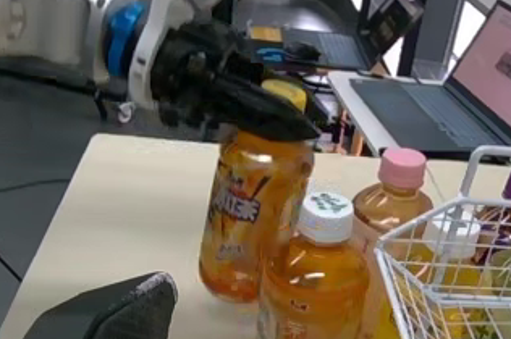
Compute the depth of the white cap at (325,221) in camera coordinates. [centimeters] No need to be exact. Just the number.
36

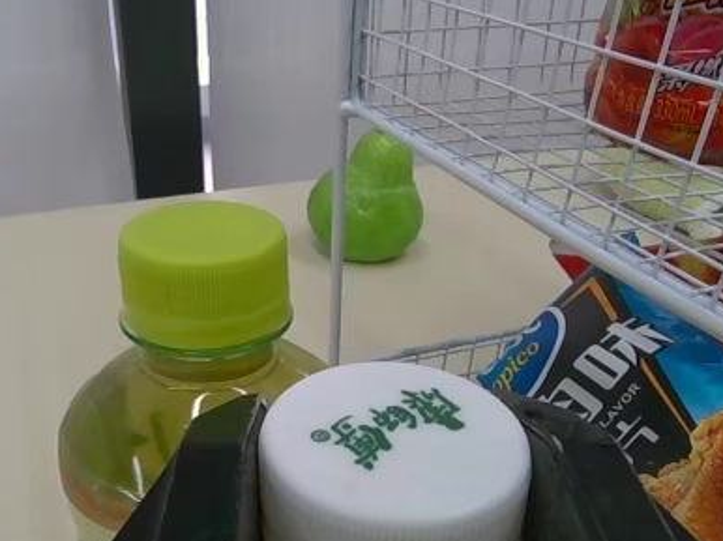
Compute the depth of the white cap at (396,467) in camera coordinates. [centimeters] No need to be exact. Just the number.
8

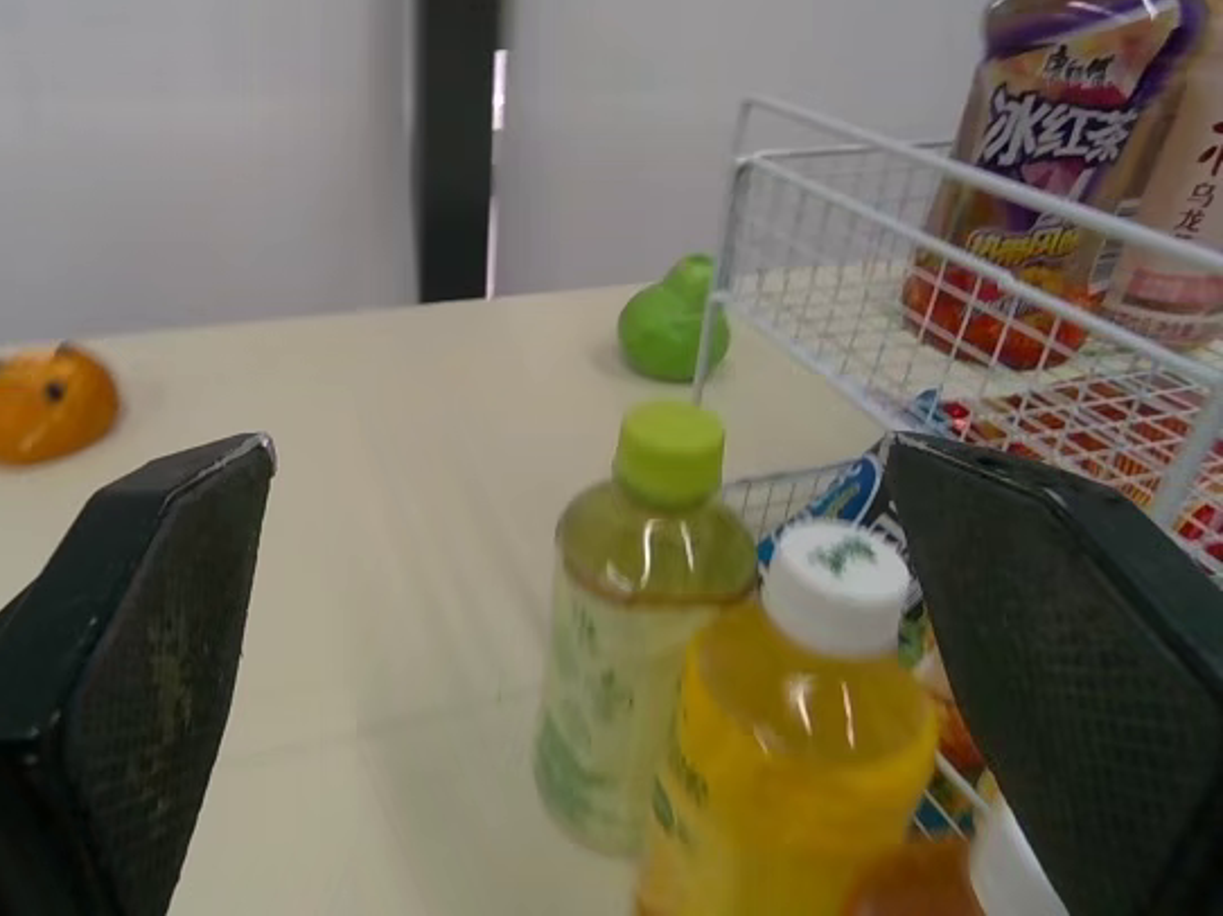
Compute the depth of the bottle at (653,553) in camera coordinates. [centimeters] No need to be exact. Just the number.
25

